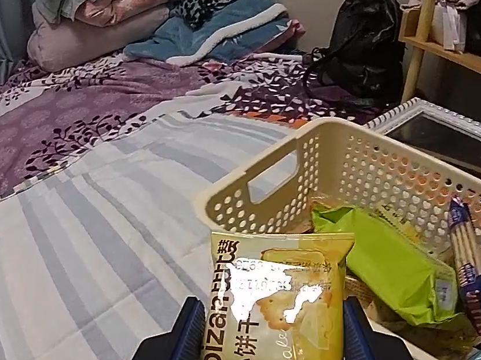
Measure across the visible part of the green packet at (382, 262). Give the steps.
Actual size ≈ 4.2 cm
Edge pixels: (367, 285), (402, 235)
Size in the image = √((402 - 367)² + (285 - 235)²) = 61 px
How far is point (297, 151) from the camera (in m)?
0.331
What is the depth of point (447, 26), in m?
0.585
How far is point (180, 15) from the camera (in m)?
1.126
